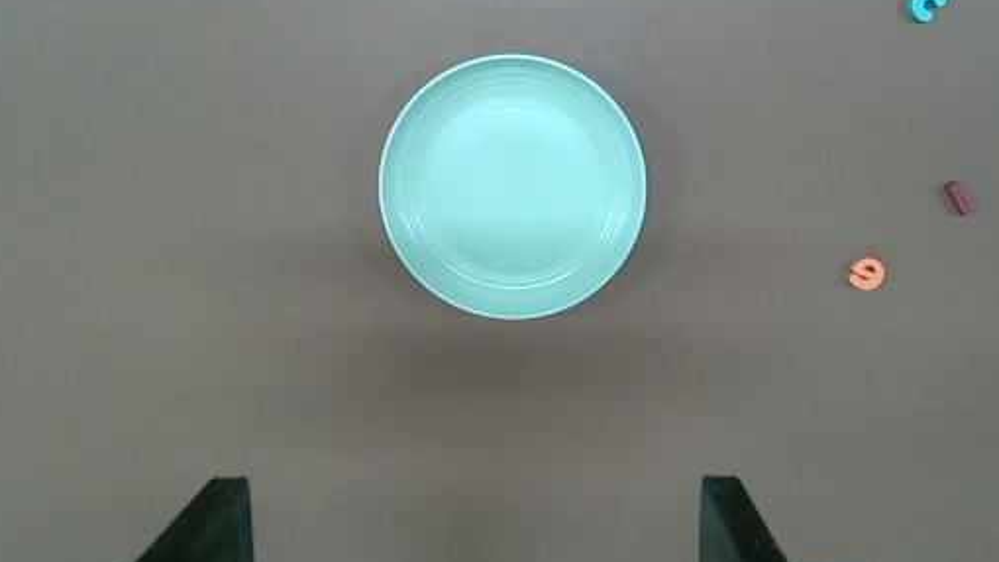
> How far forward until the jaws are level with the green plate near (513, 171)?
418 millimetres
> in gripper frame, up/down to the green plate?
51 millimetres up
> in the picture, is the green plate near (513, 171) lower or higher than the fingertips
higher
